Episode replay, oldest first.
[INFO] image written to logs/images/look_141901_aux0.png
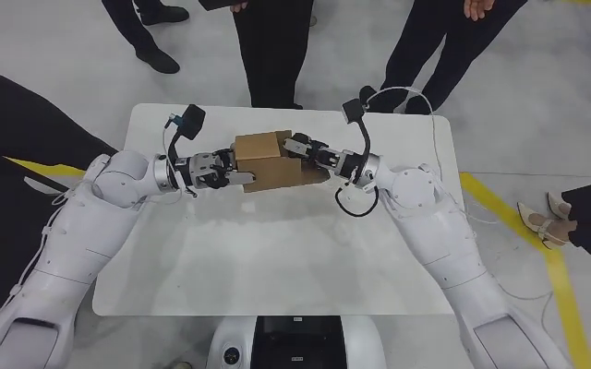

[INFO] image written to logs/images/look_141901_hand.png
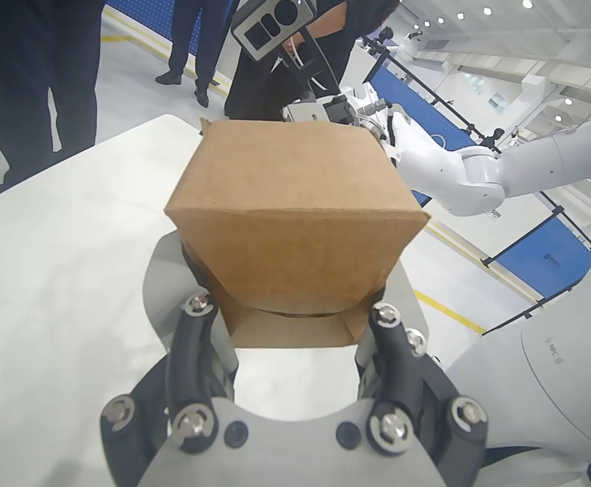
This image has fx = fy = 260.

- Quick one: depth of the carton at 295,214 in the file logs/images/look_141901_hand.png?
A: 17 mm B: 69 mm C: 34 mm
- B
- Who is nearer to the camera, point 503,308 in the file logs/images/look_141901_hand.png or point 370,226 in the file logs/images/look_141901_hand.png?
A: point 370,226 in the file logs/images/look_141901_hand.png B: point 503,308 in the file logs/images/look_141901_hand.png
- A
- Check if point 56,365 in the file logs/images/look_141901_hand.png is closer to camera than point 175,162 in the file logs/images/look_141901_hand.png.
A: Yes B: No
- A
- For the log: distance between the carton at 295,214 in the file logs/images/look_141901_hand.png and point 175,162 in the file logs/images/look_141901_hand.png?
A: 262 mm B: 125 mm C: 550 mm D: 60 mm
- C
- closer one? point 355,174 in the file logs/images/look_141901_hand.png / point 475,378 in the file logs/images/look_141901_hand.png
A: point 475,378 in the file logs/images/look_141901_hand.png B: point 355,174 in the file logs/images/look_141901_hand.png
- B
